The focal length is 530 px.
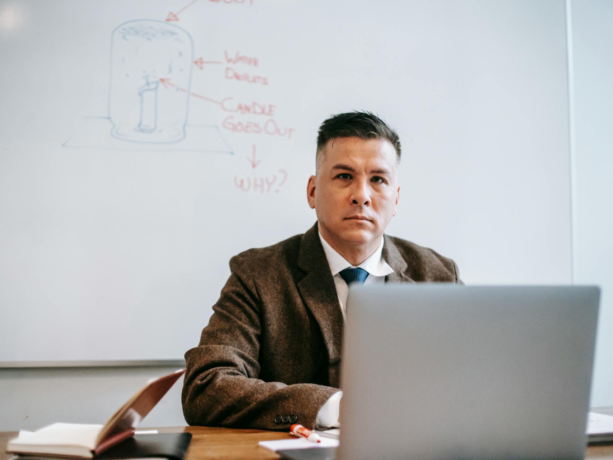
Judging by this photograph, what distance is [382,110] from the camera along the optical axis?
2.06m

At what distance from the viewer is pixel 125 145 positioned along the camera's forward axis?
5.98ft

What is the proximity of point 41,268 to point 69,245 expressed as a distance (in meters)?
0.12

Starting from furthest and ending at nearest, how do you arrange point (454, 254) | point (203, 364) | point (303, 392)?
point (454, 254) > point (203, 364) > point (303, 392)

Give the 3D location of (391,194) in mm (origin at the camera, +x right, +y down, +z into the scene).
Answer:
(237, -97, 1472)

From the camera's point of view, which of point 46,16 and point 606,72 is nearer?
point 46,16

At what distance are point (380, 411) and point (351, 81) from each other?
1.66 metres

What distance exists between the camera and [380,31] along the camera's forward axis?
2081 millimetres

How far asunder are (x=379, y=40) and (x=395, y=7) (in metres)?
0.15

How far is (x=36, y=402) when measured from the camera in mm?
1735

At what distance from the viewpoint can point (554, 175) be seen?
7.14ft

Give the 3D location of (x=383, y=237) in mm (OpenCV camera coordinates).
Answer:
(235, 22, 1613)

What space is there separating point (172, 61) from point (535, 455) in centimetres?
169

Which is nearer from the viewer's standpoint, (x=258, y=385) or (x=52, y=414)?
(x=258, y=385)

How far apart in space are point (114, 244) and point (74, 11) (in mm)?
821

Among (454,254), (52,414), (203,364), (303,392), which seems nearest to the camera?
(303,392)

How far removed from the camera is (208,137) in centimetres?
188

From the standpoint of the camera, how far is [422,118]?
2.09 metres

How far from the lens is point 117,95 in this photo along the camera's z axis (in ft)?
6.00

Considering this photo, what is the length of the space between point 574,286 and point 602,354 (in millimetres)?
1888

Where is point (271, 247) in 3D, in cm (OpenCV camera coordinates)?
(-10, 5, 156)

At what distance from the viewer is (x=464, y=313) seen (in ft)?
1.94
